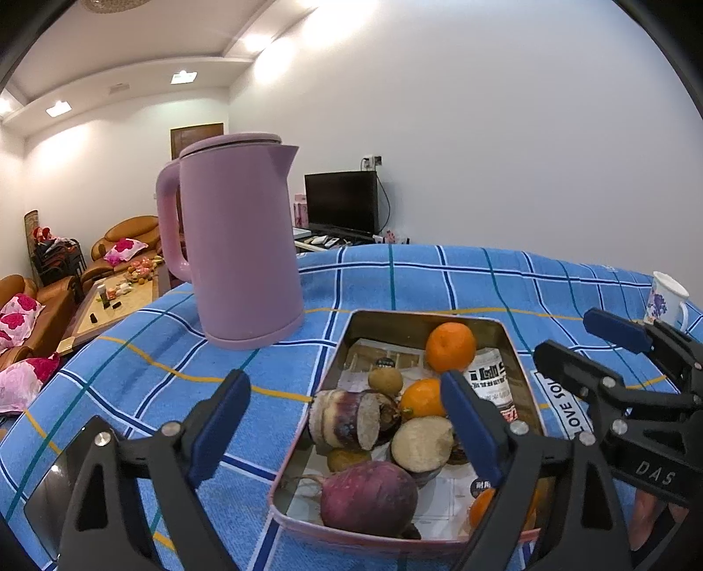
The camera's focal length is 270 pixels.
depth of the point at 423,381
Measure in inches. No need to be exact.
Close to 7 in.
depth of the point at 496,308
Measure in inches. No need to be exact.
Close to 12 in.
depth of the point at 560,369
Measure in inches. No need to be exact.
Close to 4 in.
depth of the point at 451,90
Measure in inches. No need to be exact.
Close to 43 in.
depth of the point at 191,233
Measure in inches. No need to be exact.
Close to 9 in.
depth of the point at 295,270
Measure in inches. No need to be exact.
Close to 12 in.
